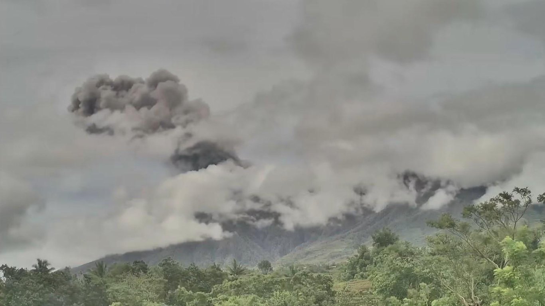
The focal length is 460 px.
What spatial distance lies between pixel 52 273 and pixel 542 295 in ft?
162

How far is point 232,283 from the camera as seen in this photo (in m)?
54.9

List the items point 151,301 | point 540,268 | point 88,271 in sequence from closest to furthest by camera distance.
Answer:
1. point 540,268
2. point 151,301
3. point 88,271

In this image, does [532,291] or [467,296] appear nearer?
[532,291]

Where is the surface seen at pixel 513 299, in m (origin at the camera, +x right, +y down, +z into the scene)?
(10.87, 6.59, 20.58)

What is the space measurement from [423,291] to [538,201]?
17677mm

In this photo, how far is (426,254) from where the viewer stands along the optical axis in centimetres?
5200

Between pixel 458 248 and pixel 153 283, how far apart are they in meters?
42.4

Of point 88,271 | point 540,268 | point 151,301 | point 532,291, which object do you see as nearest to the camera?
point 532,291

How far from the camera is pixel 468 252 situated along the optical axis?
37938 millimetres

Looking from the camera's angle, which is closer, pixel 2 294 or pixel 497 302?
pixel 497 302

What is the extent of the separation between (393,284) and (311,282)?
10.8 metres

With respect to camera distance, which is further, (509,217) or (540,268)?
(509,217)

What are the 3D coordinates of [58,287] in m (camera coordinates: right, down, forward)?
(-23.73, 14.89, 50.62)

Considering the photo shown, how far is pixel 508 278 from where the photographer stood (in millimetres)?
22016

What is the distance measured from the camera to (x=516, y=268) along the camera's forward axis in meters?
22.6

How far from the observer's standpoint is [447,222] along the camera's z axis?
37.9 m

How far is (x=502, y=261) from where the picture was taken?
37.0m

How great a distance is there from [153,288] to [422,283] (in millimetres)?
36322

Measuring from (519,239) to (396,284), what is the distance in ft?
52.9

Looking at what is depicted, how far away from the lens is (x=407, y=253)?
260 feet

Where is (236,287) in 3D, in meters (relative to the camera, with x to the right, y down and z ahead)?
(-4.32, 16.08, 54.69)

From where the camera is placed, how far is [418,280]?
48406 millimetres
